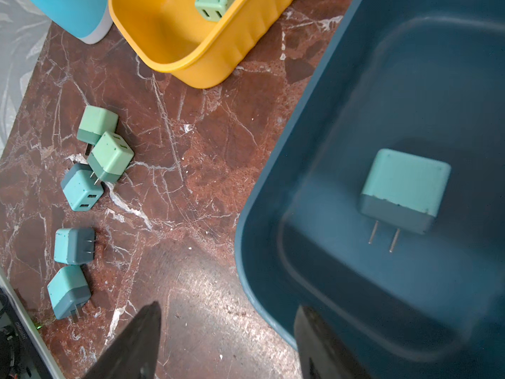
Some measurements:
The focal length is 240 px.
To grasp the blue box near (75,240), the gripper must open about 5.1 centimeters.
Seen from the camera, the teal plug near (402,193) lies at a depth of 15.4 centimeters.
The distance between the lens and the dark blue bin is 17.2 centimeters.
